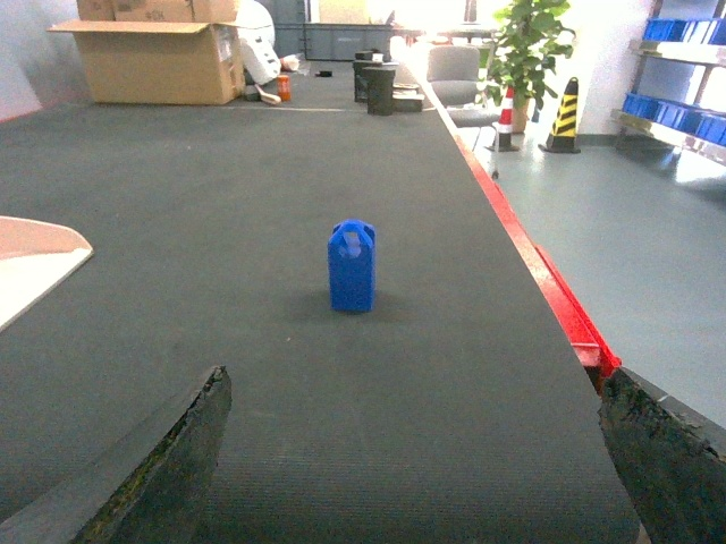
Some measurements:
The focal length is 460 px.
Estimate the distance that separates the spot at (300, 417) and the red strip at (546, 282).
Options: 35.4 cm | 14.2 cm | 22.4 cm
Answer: 35.4 cm
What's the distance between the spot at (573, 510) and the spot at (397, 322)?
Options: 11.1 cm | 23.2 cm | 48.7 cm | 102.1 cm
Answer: 23.2 cm
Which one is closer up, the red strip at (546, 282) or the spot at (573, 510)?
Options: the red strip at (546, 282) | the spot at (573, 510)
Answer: the spot at (573, 510)
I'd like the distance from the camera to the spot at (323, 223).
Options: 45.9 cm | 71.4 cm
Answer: 71.4 cm
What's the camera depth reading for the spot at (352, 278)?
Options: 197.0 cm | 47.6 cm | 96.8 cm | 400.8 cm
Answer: 47.6 cm
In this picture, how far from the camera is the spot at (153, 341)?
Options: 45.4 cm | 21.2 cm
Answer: 45.4 cm
